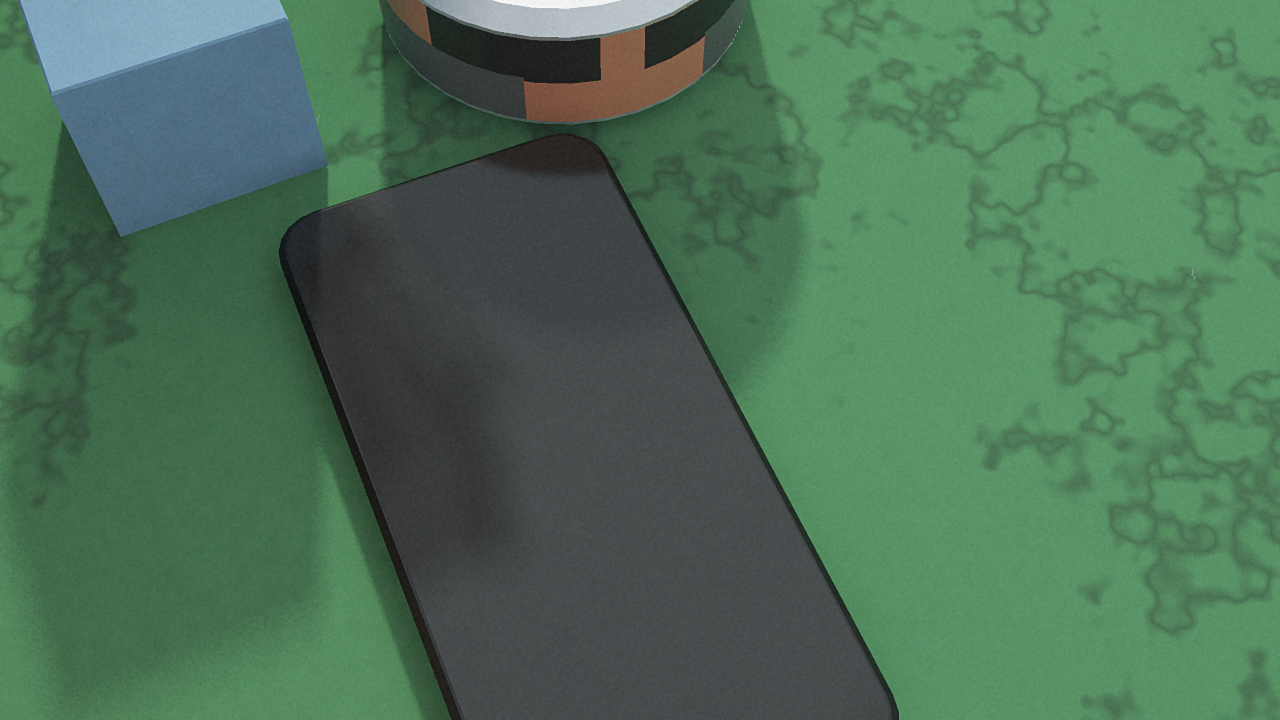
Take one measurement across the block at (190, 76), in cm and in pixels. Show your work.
Physical size: about 4.5 cm
Opposite edges: (63, 120), (293, 41)
Size in pixels = sqrt((293 - 63)^2 + (120 - 41)^2) = 243 px
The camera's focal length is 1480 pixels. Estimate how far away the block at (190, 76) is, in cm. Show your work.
Depth = focal length * physical size / size in pixels = 1480 * 4.5 / 243 = 27.4 cm
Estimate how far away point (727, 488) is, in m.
0.271
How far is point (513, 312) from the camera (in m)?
0.290
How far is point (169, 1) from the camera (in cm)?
28.1
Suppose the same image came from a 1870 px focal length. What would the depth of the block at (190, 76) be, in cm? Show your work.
Depth = focal length * physical size / size in pixels = 1870 * 4.5 / 243 = 34.6 cm
